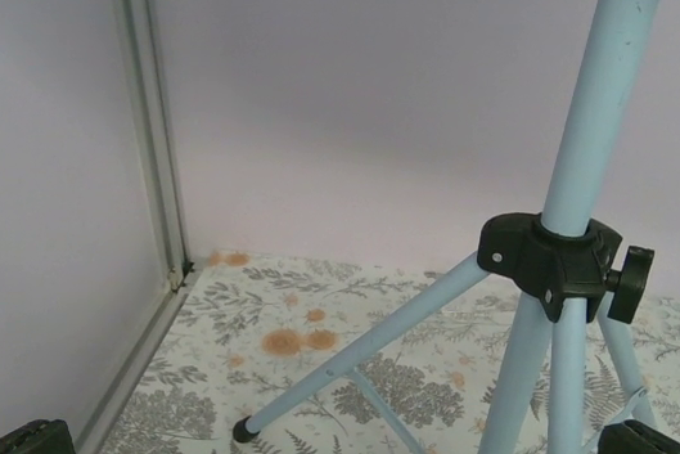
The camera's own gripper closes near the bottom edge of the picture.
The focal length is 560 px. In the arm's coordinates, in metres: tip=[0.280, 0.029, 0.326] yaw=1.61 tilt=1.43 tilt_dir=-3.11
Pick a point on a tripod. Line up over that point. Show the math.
Tripod: at (549, 250)
Going straight down, the gripper lands: below the image
Gap right in the image ~ 0.091 m
Gap up in the image ~ 0.134 m
Image right, in the arm's axes = (cos(yaw), sin(yaw)) = (cos(1.61), sin(1.61)) = (-0.039, 0.999)
Image up, in the arm's axes = (-sin(yaw), cos(yaw)) = (-0.999, -0.039)
Move = gap right * image right + gap up * image up = 0.091 * (-0.039, 0.999) + 0.134 * (-0.999, -0.039) = (-0.137, 0.086) m
Target = tip + move = (0.280, 0.029) + (-0.137, 0.086) = (0.143, 0.115) m
Length of the move = sqrt((-0.137)**2 + 0.086**2) = 0.162 m
Lined up to begin with (within 0.02 m)? 0.162 >= 0.02, so no
